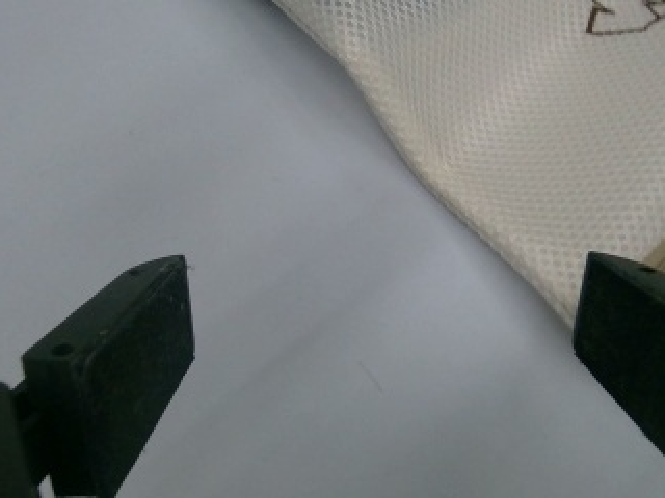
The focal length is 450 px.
Question: Tell me the distance between the camera and pixel [25, 104].
1: 20.9 cm
2: 5.9 cm
3: 39.4 cm
4: 11.1 cm
Answer: 1

Question: Give me the depth of pixel [601, 426].
1: 16.3 cm
2: 24.1 cm
3: 35.6 cm
4: 11.0 cm
Answer: 1

Question: Give me the range from the camera to pixel [206, 208].
1: 31.5 cm
2: 7.0 cm
3: 19.1 cm
4: 11.5 cm
Answer: 3

Question: Is the camera more than 29 cm away from pixel [620, 243]?
1: Yes
2: No
Answer: 2

Question: Which is closer to the camera if you compare pixel [11, 57] and pixel [337, 54]?
1: pixel [337, 54]
2: pixel [11, 57]
Answer: 1

Question: Work out how far pixel [11, 57] is from pixel [206, 208].
1: 12.9 cm
2: 7.1 cm
3: 23.5 cm
Answer: 1

Question: Tell me the distance between pixel [601, 426] and pixel [337, 54].
1: 9.9 cm
2: 17.1 cm
Answer: 2

